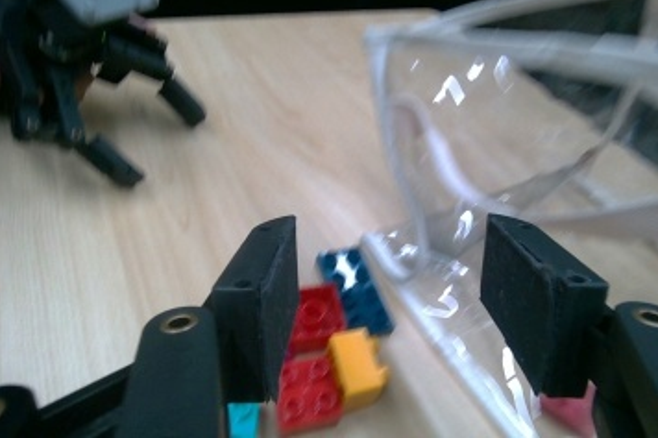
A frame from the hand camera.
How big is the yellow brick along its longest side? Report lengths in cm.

3.9

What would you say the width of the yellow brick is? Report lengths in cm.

2.0

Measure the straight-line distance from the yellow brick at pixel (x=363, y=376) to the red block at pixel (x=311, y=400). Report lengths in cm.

2.8

